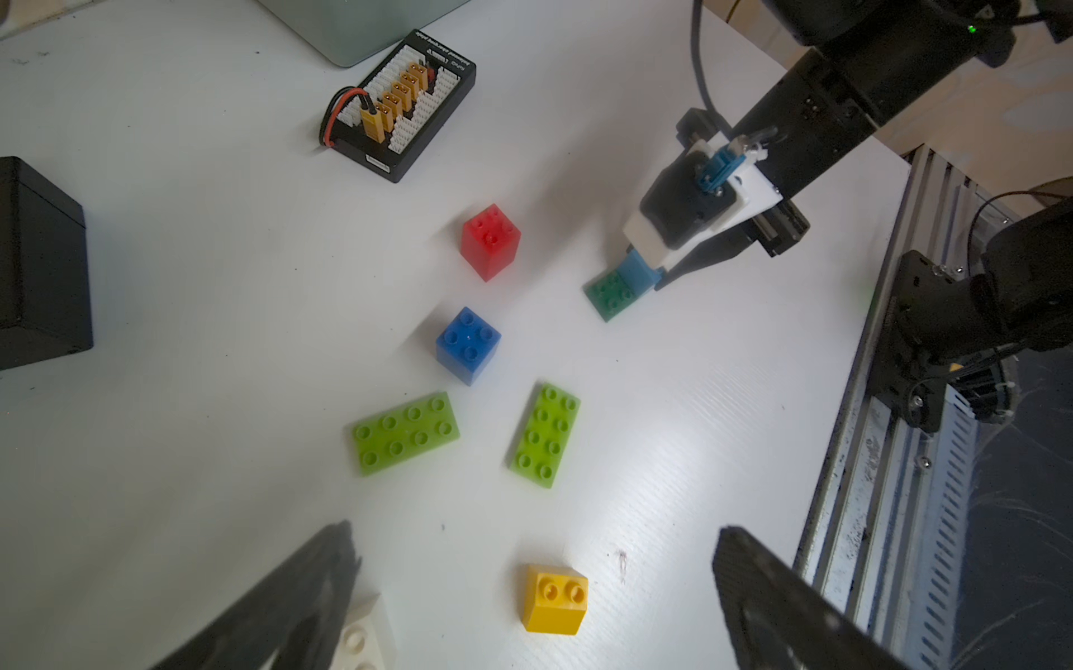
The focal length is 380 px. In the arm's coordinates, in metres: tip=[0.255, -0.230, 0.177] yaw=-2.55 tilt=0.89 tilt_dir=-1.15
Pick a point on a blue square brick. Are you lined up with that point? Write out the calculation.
Blue square brick: at (467, 343)
Where the gripper would land if it went straight down: (482, 518)
Offset right in the image ≈ -0.018 m
Offset up in the image ≈ 0.099 m
Image right, in the arm's axes = (cos(yaw), sin(yaw)) = (cos(-2.55), sin(-2.55)) = (-0.830, -0.558)
Image up, in the arm's axes = (-sin(yaw), cos(yaw)) = (0.558, -0.830)
Move = offset right × image right + offset up × image up = -0.018 × (-0.830, -0.558) + 0.099 × (0.558, -0.830) = (0.070, -0.072) m
New position = tip + move = (0.255, -0.230) + (0.070, -0.072) = (0.325, -0.302) m
Length of the move = √(0.070² + (-0.072)²) = 0.100 m
Lined up (within 0.02 m)? 0.100 ≥ 0.02, so no
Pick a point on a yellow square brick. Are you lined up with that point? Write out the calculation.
Yellow square brick: at (556, 589)
Where the gripper would land if it went straight down: (482, 518)
Offset right in the image ≈ 0.042 m
Offset up in the image ≈ -0.034 m
Image right, in the arm's axes = (cos(yaw), sin(yaw)) = (cos(-2.55), sin(-2.55)) = (-0.830, -0.558)
Image up, in the arm's axes = (-sin(yaw), cos(yaw)) = (0.558, -0.830)
Move = offset right × image right + offset up × image up = 0.042 × (-0.830, -0.558) + (-0.034) × (0.558, -0.830) = (-0.054, 0.005) m
New position = tip + move = (0.255, -0.230) + (-0.054, 0.005) = (0.201, -0.225) m
Length of the move = √((-0.054)² + 0.005²) = 0.054 m
Lined up (within 0.02 m)? 0.054 ≥ 0.02, so no
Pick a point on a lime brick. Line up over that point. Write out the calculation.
Lime brick: at (408, 431)
Where the gripper would land if it went straight down: (482, 518)
Offset right in the image ≈ -0.051 m
Offset up in the image ≈ 0.049 m
Image right, in the arm's axes = (cos(yaw), sin(yaw)) = (cos(-2.55), sin(-2.55)) = (-0.830, -0.558)
Image up, in the arm's axes = (-sin(yaw), cos(yaw)) = (0.558, -0.830)
Move = offset right × image right + offset up × image up = -0.051 × (-0.830, -0.558) + 0.049 × (0.558, -0.830) = (0.070, -0.012) m
New position = tip + move = (0.255, -0.230) + (0.070, -0.012) = (0.325, -0.242) m
Length of the move = √(0.070² + (-0.012)²) = 0.071 m
Already lined up (within 0.02 m)? 0.071 ≥ 0.02, so no
